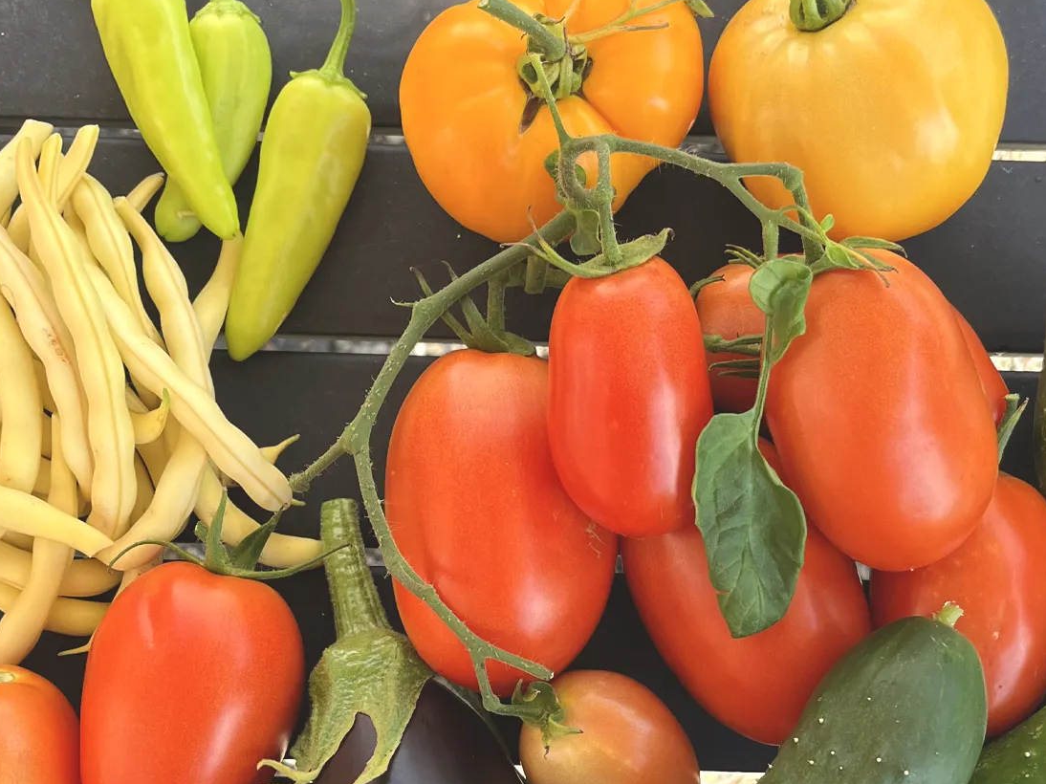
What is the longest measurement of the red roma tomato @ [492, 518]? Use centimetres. Estimated 8.6 cm.
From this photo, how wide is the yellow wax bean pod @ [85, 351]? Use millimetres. I'd put it at 10 mm.
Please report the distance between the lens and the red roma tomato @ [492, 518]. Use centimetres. Roughly 40.5 cm.
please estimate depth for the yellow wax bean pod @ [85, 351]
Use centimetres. Close to 45.0 cm.
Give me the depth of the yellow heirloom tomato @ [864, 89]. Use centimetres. 41.9 cm or so.
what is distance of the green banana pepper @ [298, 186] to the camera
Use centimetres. Close to 47.4 cm.
